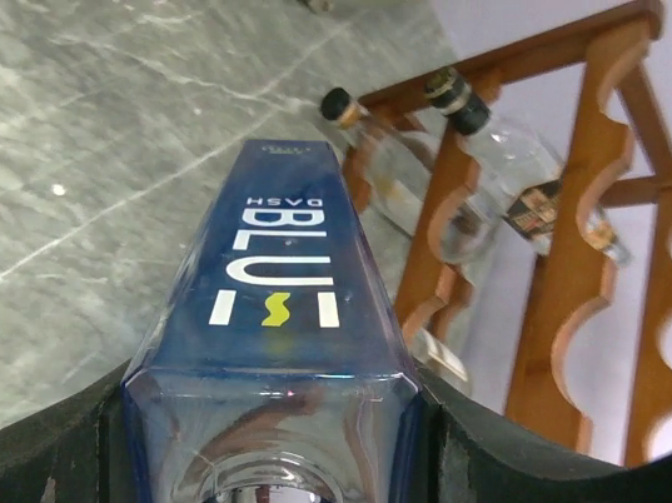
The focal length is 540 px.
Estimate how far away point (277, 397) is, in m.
0.110
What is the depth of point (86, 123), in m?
0.366
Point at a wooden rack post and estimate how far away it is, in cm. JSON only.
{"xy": [603, 40], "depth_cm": 38.7}
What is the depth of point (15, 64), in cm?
33.6
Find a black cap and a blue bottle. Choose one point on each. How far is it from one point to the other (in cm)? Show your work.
Black cap: at (334, 103), depth ~ 46.0 cm
Blue bottle: at (272, 397), depth ~ 11.0 cm
Offset across the image ~ 18.8 cm
Depth offset = 46.0 - 11.0 = 35.0 cm
Straight-line distance = sqrt(offset across the image**2 + depth offset**2) = sqrt(18.8**2 + 35.0**2) = 39.7 cm
